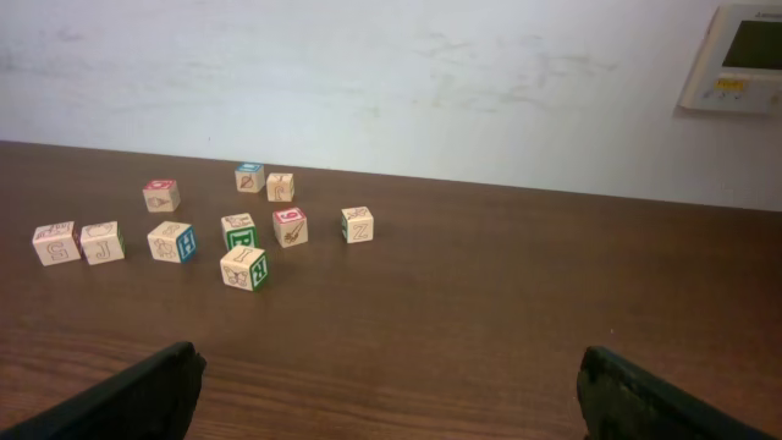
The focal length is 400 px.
how much left or right till im lined up with the pale wooden cube at (55, 237)
A rough figure will do. Answer: left: 13 inches
how far till the fingertips are even with the pale wooden cube at (55, 237)
A rough figure will do. Answer: 10 inches
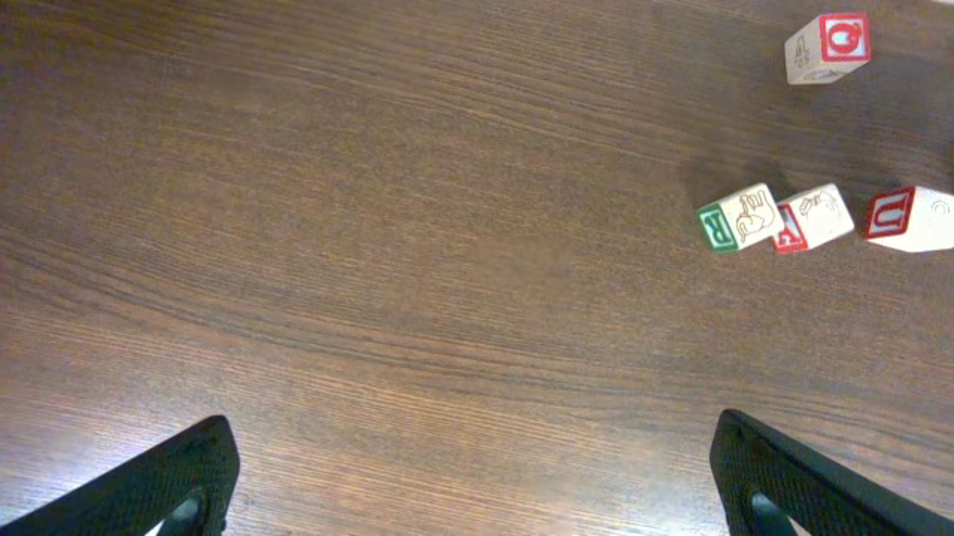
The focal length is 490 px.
how much left or right till im lined up with the pale wooden cube at (813, 210)
A rough figure will do. Answer: right: 8 inches
how far till the fingertips are even with the block at (829, 46)
A rough figure will do. Answer: 10 inches
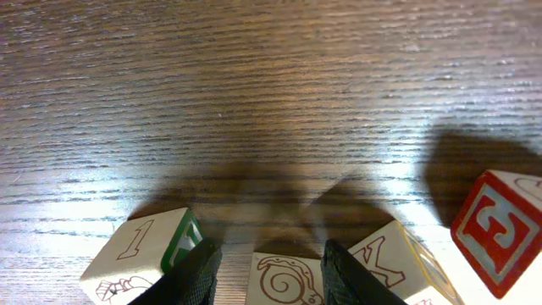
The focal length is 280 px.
how much left or right till im lined up with the block at (495, 225)
A rough figure will do. Answer: right: 3 inches
